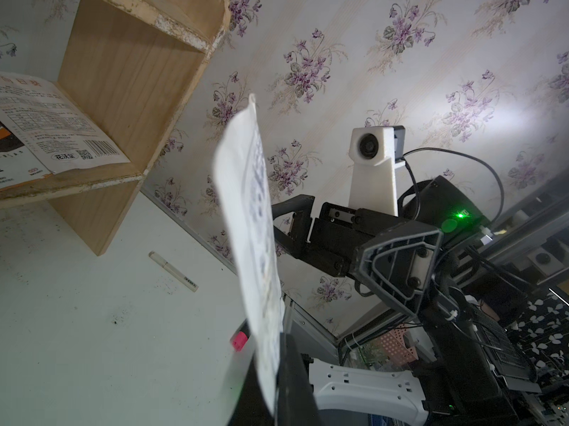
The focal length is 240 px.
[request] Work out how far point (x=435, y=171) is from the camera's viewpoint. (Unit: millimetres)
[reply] 625 millimetres
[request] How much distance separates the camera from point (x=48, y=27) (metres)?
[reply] 0.485 metres
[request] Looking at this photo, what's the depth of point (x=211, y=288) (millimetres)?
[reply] 605 millimetres
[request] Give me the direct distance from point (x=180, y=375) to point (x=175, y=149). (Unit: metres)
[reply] 0.524 metres
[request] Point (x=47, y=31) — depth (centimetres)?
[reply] 48.7 centimetres
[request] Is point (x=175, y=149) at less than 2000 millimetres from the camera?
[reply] yes
